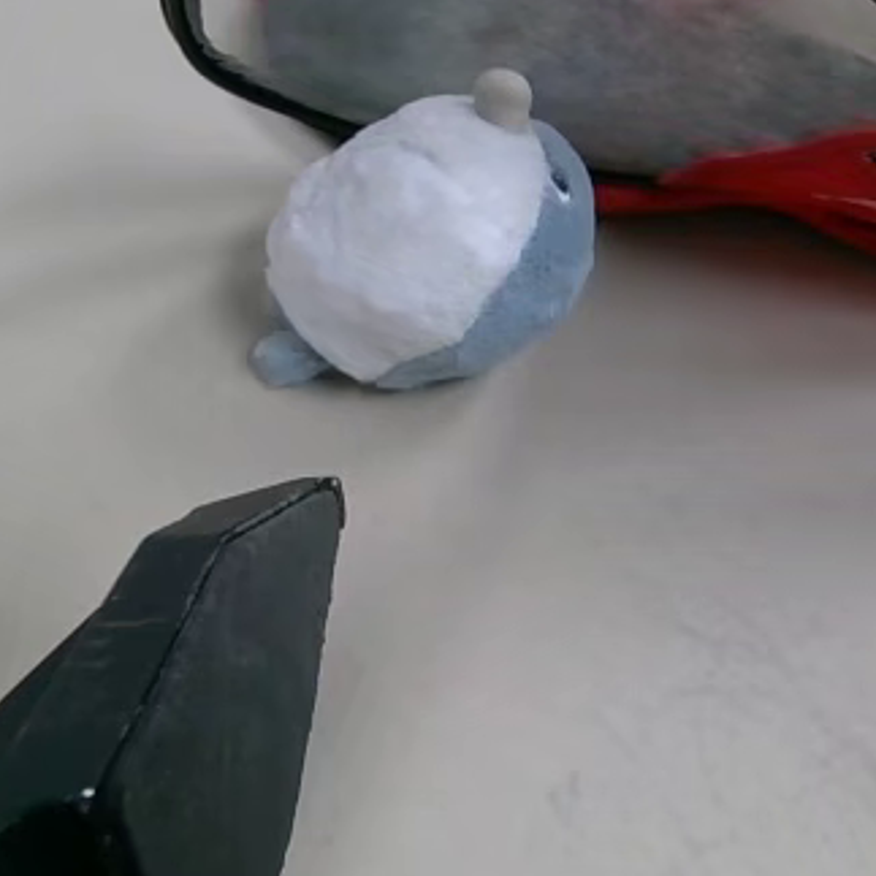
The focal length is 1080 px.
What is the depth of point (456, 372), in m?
0.241
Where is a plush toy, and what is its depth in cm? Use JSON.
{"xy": [435, 245], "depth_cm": 21.8}
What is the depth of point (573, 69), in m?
0.230
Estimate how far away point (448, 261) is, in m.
0.218
